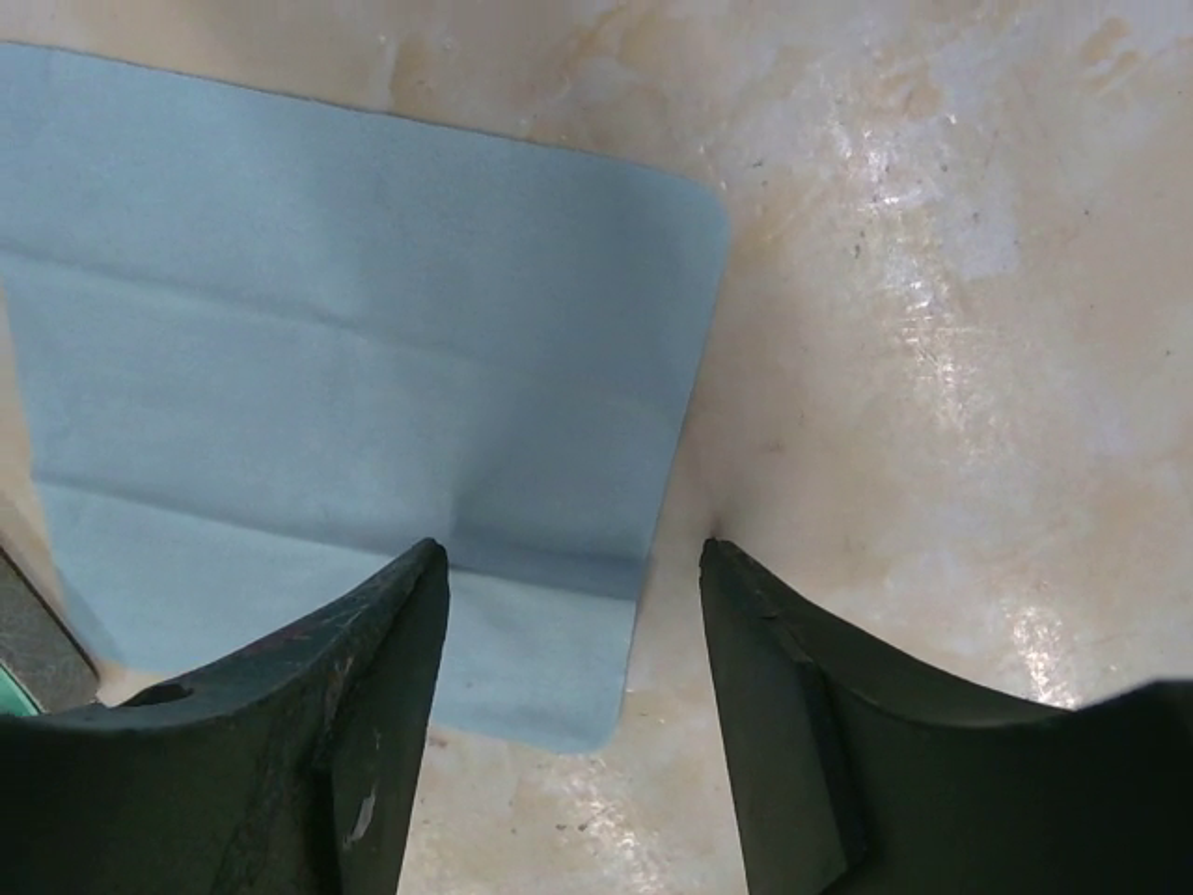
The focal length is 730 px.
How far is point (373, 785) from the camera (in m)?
0.096
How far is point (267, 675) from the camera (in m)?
0.080
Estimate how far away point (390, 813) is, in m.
0.105
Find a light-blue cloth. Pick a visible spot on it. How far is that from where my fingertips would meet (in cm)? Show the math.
Where the fingertips would meet: at (578, 553), depth ≈ 14.9 cm
Light-blue cloth: at (321, 336), depth ≈ 14.0 cm
Forward = object depth − fingertip depth = 14.0 − 14.9 = -0.9 cm
Right of the fingertips ≈ -4.9 cm
Down from the fingertips ≈ -4.3 cm
Total distance = √(forward² + right² + down²) = √((-0.9)² + (-4.9)² + (-4.3)²) = 6.6 cm
